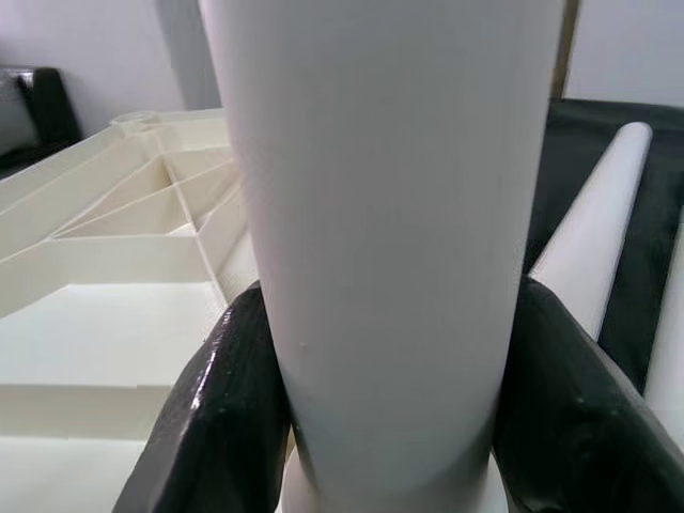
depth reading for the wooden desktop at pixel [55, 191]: can't see any wooden desktop
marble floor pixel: not visible
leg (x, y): [385, 213]
